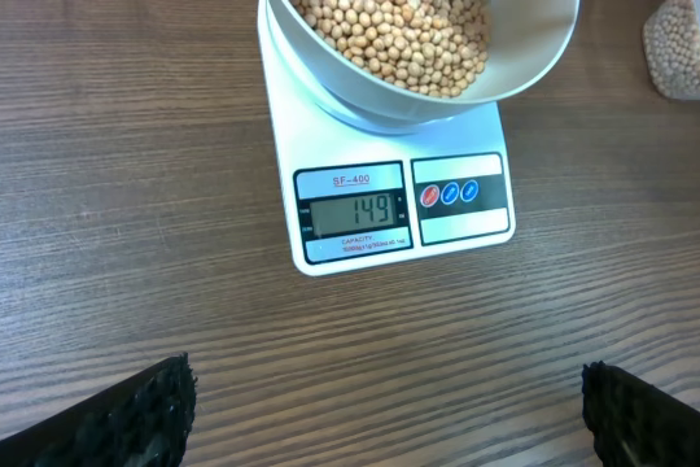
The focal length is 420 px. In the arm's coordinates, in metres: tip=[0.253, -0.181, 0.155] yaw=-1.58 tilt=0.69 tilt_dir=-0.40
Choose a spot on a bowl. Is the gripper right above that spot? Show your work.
Bowl: pixel (534, 23)
Spot straight below the gripper: (312, 335)
Gap right in the picture ≈ 0.108 m
Gap up in the picture ≈ 0.178 m
Picture right, in the arm's axes = (cos(yaw), sin(yaw)) = (cos(-1.58), sin(-1.58)) = (-0.009, -1.000)
Picture up, in the arm's axes = (-sin(yaw), cos(yaw)) = (1.000, -0.009)
Move = gap right × picture right + gap up × picture up = 0.108 × (-0.009, -1.000) + 0.178 × (1.000, -0.009) = (0.177, -0.110) m
Target = tip + move = (0.253, -0.181) + (0.177, -0.110) = (0.430, -0.291) m
Length of the move = √(0.177² + (-0.110)²) = 0.208 m
Lined up (within 0.02 m)? 0.208 ≥ 0.02, so no
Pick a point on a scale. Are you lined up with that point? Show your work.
Scale: pixel (399, 195)
Spot straight below the gripper: (312, 335)
Gap right in the picture ≈ 0.048 m
Gap up in the picture ≈ 0.086 m
Picture right, in the arm's axes = (cos(yaw), sin(yaw)) = (cos(-1.58), sin(-1.58)) = (-0.009, -1.000)
Picture up, in the arm's axes = (-sin(yaw), cos(yaw)) = (1.000, -0.009)
Move = gap right × picture right + gap up × picture up = 0.048 × (-0.009, -1.000) + 0.086 × (1.000, -0.009) = (0.086, -0.049) m
Target = tip + move = (0.253, -0.181) + (0.086, -0.049) = (0.339, -0.230) m
Length of the move = √(0.086² + (-0.049)²) = 0.099 m
Lined up (within 0.02 m)? 0.099 ≥ 0.02, so no
